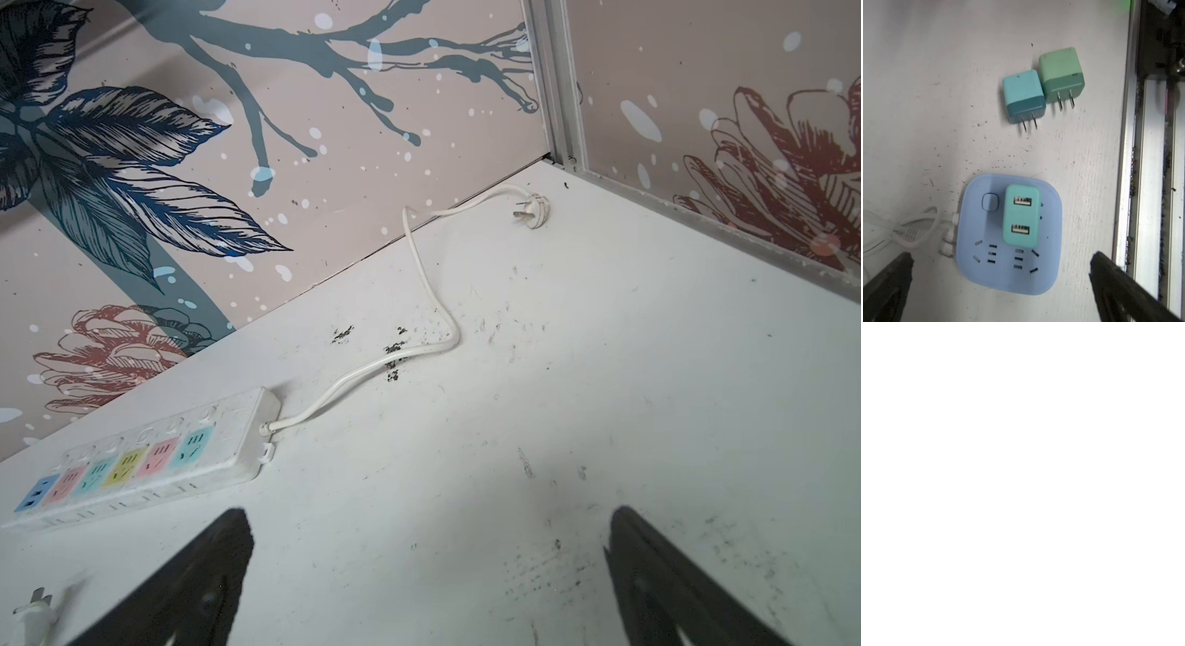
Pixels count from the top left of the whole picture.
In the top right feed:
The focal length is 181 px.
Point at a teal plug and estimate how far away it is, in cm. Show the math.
Position in the image: (1020, 216)
Edge pixels: (1003, 215), (1040, 218)
Apparent size = √((1040 − 1003)² + (218 − 215)²) = 37 px
Physical size ≈ 2.6 cm
Depth = focal length × physical size ÷ apparent size = 181 × 2.6 ÷ 37 = 12.7 cm
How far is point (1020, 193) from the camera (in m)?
0.130
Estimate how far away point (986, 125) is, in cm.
22.2
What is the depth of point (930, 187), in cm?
21.9
